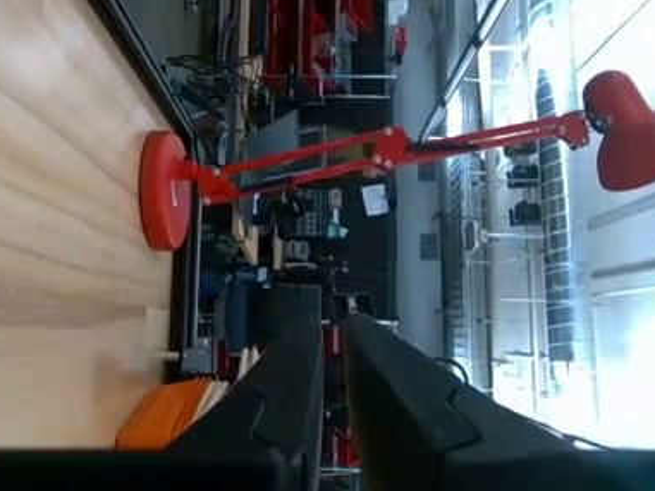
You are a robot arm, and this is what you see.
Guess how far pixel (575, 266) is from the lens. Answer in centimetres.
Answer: 386.1
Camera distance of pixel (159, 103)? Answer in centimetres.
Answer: 68.1
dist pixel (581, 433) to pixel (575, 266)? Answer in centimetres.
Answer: 108.8
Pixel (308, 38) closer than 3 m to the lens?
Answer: No.
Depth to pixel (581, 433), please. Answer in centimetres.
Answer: 373.5
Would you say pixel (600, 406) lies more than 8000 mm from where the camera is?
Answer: No.
